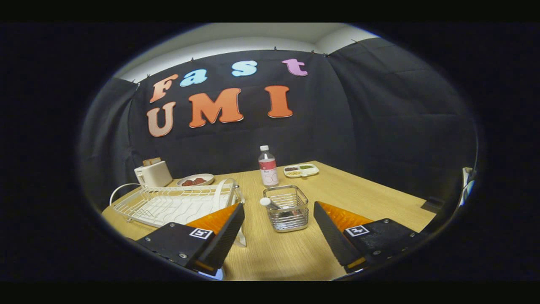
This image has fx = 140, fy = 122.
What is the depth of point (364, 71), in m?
0.595
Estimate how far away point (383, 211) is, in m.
0.217
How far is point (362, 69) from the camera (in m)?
0.598
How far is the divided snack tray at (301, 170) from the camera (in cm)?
63.8
